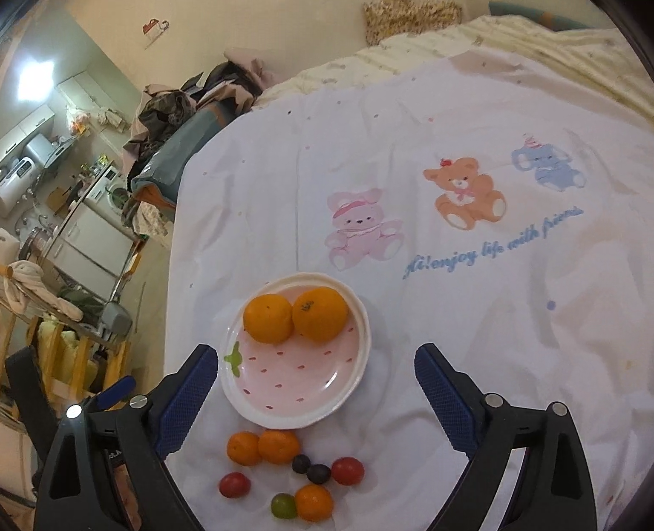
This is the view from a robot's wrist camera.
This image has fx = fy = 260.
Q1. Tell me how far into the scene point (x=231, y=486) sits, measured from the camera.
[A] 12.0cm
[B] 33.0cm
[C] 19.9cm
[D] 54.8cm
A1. C

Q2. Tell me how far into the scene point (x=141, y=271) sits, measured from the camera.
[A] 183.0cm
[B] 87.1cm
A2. A

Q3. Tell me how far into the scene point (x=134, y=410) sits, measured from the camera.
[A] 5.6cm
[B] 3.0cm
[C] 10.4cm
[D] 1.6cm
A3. A

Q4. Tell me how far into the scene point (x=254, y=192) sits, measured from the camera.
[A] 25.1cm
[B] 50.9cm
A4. B

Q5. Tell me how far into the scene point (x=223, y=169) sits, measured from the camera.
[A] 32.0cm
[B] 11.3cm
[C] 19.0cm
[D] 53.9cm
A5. D

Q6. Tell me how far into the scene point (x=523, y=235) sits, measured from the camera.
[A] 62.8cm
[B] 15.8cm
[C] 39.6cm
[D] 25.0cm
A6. D

